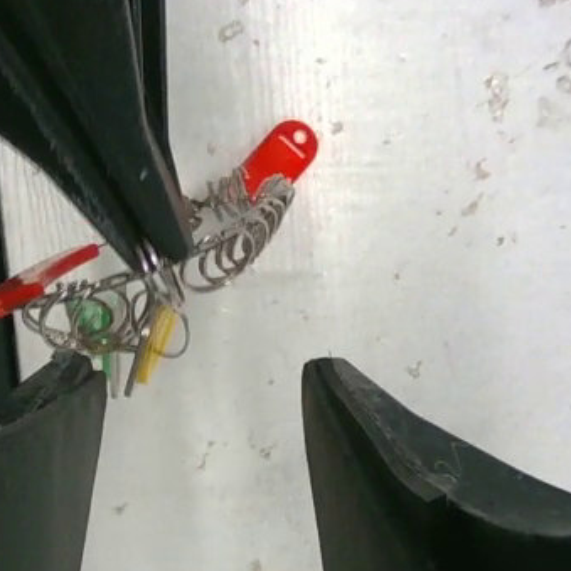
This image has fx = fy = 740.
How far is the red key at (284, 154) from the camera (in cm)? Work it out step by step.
True size ≈ 4.1 cm
Endpoints: (248, 192), (311, 128)
Apparent size = √((311 − 248)² + (192 − 128)²) = 90 px
Depth = focal length × true size / apparent size = 740 × 4.1 / 90 = 33.7 cm
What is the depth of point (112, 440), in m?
0.334
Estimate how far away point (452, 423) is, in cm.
34.0
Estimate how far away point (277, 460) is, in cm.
33.8
